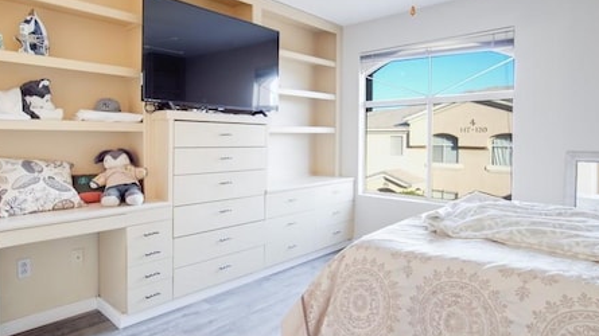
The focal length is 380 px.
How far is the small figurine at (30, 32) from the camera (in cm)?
227.7
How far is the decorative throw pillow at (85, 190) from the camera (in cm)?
256.8
